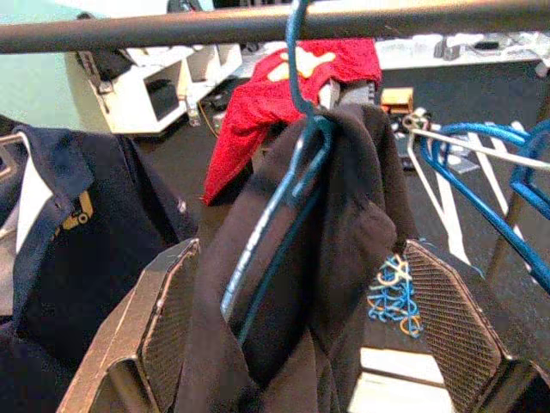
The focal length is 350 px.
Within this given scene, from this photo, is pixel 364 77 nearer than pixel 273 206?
No

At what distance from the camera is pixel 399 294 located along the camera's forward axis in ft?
3.615

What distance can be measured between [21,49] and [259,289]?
0.705ft

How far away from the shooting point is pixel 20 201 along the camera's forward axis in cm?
38.7

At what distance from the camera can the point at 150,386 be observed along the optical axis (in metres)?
0.073

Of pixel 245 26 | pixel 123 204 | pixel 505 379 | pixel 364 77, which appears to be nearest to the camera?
pixel 505 379

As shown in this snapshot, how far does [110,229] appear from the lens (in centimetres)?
47.1

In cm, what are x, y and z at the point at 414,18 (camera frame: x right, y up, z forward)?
(6.7, 8.9, 16.9)

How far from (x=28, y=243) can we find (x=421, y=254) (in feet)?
1.324

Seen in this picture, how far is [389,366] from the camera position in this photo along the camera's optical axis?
962mm

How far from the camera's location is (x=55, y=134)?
407mm

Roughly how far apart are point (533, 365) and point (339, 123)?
0.538 feet

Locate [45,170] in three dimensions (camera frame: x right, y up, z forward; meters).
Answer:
(-0.249, 0.038, 0.388)

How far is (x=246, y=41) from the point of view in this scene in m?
0.194

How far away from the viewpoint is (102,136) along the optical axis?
0.454 m

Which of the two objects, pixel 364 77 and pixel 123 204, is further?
pixel 364 77

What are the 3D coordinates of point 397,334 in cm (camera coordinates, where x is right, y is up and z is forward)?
(35.5, -36.9, 102.1)

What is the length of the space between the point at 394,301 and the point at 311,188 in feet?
3.229

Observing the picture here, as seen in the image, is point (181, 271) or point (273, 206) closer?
point (181, 271)

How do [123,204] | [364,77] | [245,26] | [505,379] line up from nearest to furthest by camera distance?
[505,379] → [245,26] → [123,204] → [364,77]

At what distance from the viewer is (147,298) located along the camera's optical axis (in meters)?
0.081

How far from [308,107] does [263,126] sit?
1.187m

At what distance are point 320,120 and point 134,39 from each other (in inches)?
4.61
